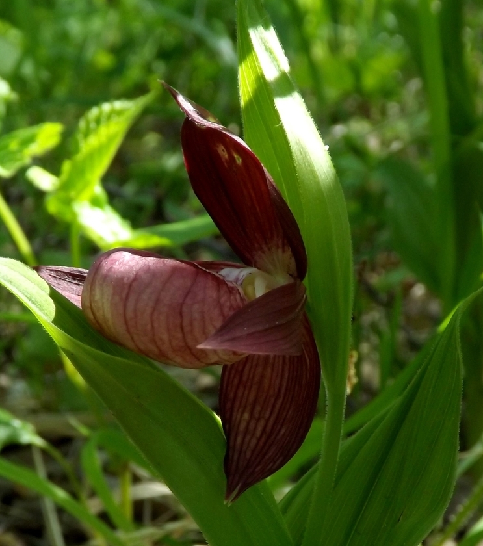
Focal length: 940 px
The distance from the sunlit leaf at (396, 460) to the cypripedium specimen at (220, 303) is 5.8 cm.
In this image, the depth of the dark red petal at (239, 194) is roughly 20.5 cm.
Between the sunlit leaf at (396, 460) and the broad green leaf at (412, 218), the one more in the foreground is the sunlit leaf.
